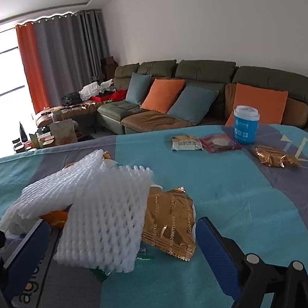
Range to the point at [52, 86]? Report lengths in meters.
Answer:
~3.06 m
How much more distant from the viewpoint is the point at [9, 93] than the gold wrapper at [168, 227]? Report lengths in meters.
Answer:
~2.58 m
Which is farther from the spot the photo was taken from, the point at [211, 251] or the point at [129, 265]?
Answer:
the point at [129, 265]
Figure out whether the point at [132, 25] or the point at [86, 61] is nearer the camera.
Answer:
the point at [132, 25]
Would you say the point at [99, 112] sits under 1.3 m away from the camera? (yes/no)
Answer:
no
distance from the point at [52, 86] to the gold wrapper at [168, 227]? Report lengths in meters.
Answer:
~3.76 m
